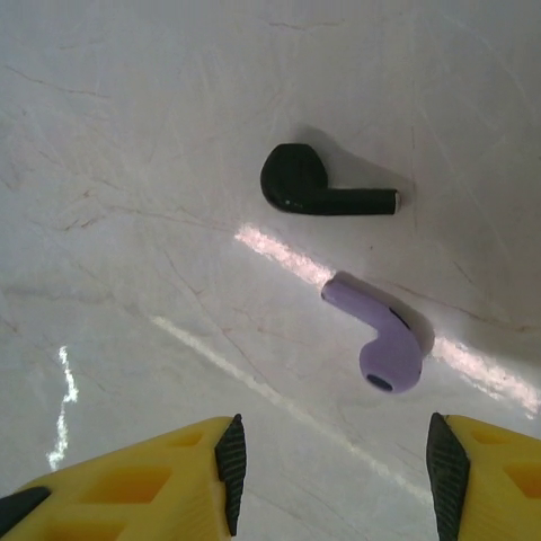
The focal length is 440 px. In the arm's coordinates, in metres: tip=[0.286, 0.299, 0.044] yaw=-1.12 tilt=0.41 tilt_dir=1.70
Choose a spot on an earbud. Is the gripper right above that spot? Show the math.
Earbud: pixel (390, 360)
Spot straight below the gripper: (360, 396)
Gap right in the image ≈ 0.006 m
Gap up in the image ≈ 0.009 m
Image right, in the arm's axes = (cos(yaw), sin(yaw)) = (cos(-1.12), sin(-1.12)) = (0.436, -0.900)
Image up, in the arm's axes = (-sin(yaw), cos(yaw)) = (0.900, 0.436)
Move = gap right × image right + gap up × image up = 0.006 × (0.436, -0.900) + 0.009 × (0.900, 0.436) = (0.011, -0.001) m
New position = tip + move = (0.286, 0.299) + (0.011, -0.001) = (0.297, 0.298) m
Length of the move = √(0.011² + (-0.001)²) = 0.011 m
Lined up (within 0.02 m)? 0.011 < 0.02, so yes
